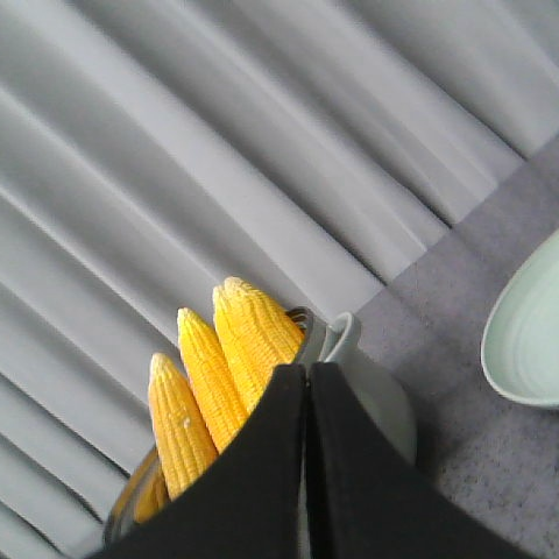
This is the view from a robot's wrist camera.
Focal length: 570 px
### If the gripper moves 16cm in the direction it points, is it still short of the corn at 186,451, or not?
yep

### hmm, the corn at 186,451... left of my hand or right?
left

